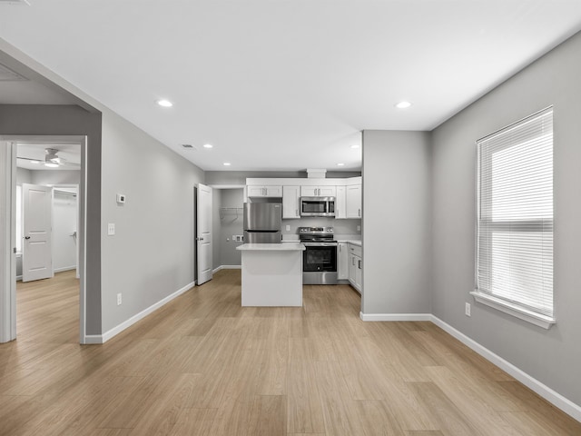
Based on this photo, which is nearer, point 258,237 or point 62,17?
point 62,17

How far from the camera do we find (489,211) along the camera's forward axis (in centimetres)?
281

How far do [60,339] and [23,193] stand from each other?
4.64 meters

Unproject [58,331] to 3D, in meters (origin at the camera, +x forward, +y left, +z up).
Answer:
(3.51, 2.69, -1.31)

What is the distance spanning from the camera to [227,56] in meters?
2.21

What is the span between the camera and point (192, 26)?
6.15 feet

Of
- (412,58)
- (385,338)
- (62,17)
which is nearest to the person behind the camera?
(62,17)

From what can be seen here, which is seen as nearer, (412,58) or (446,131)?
(412,58)

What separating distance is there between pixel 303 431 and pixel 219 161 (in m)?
4.93

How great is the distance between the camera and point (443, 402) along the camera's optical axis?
6.88 ft

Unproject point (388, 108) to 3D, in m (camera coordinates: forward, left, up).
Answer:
(3.18, -1.03, 1.15)

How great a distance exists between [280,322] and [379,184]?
2158 millimetres

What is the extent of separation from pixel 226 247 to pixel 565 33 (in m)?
7.33

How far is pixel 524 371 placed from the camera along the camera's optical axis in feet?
7.72

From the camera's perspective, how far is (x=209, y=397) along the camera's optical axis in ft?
7.11

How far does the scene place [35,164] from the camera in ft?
21.3

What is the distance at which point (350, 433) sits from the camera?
179 cm

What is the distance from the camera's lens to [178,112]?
3281mm

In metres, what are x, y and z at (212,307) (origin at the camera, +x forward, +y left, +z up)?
(4.50, 1.15, -1.33)

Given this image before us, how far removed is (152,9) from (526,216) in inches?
116

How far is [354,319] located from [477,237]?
1808mm

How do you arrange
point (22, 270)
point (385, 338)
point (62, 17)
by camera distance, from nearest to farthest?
point (62, 17) < point (385, 338) < point (22, 270)

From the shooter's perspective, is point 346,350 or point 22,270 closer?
point 346,350
